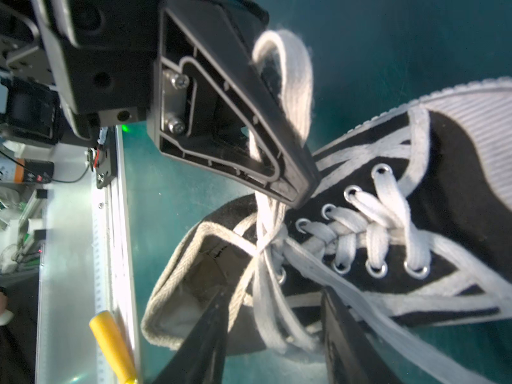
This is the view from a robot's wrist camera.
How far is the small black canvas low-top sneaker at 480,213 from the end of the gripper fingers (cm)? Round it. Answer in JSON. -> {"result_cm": 9}
